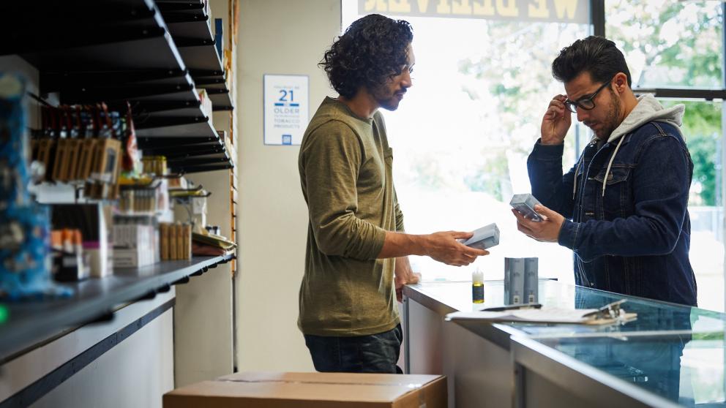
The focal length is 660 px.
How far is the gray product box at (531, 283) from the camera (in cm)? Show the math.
Endpoints: (531, 257), (530, 303)
True size ≈ 12.6 cm
Apparent size = √((531 - 530)² + (303 - 257)²) = 46 px
Distance from the camera = focal length · true size / apparent size = 660 · 12.6 / 46 = 180.8 cm
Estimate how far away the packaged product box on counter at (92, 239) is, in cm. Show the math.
Endpoints: (91, 202), (91, 277)
True size ≈ 11.7 cm
Apparent size = 277 - 202 = 75 px
Distance from the camera = focal length · true size / apparent size = 660 · 11.7 / 75 = 103.0 cm
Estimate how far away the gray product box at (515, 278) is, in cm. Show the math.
Endpoints: (514, 257), (514, 305)
True size ≈ 13.1 cm
Apparent size = 305 - 257 = 48 px
Distance from the camera = focal length · true size / apparent size = 660 · 13.1 / 48 = 180.1 cm
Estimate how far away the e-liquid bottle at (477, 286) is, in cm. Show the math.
Endpoints: (477, 268), (478, 304)
True size ≈ 10.6 cm
Apparent size = √((478 - 477)² + (304 - 268)²) = 36 px
Distance from the camera = focal length · true size / apparent size = 660 · 10.6 / 36 = 194.3 cm
